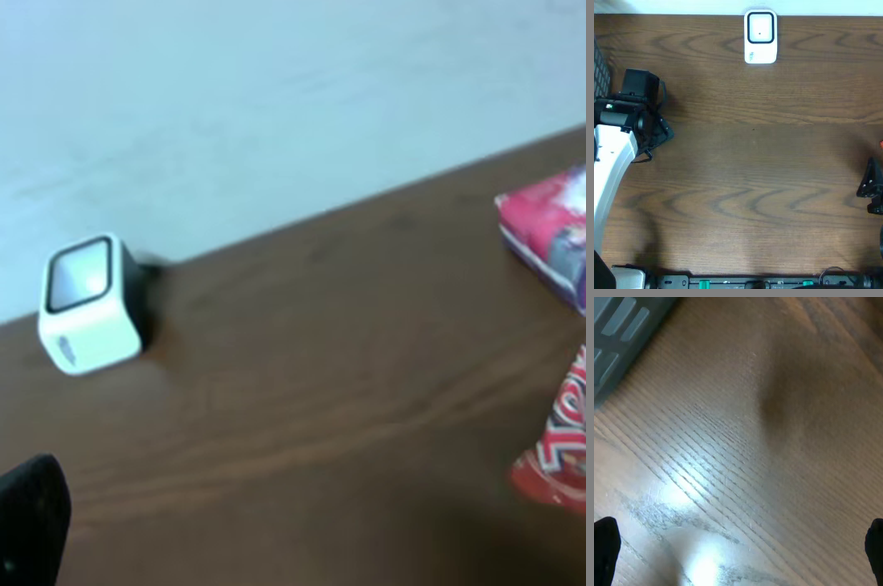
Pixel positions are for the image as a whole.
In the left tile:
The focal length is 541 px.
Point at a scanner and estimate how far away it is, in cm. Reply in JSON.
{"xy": [92, 304], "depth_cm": 49.2}
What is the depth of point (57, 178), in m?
0.57
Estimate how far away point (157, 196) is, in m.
0.59
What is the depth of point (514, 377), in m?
0.37
